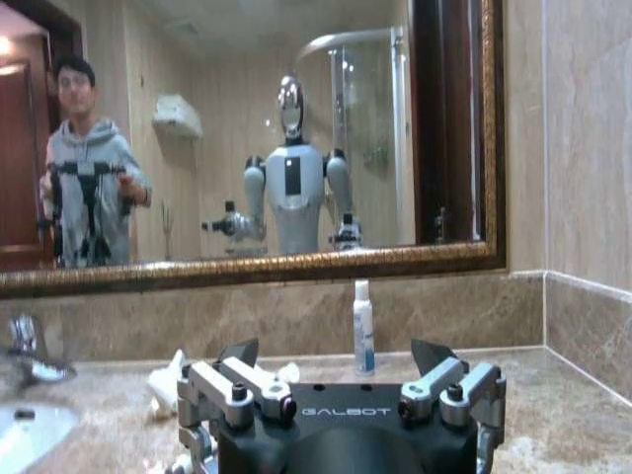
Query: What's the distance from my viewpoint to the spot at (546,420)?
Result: About 464 millimeters.
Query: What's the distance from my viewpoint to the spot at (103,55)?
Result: About 2116 millimeters.
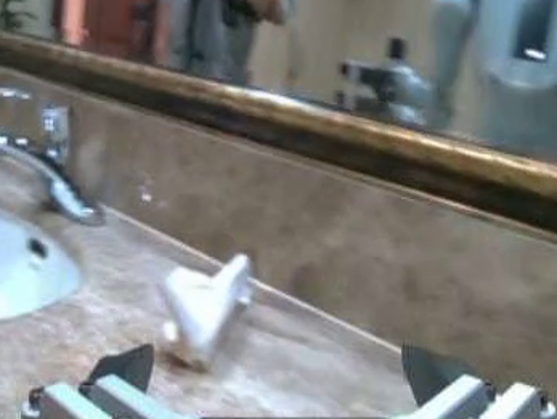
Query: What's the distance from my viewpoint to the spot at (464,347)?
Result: About 536 millimeters.
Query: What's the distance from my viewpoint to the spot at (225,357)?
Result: About 484 millimeters.
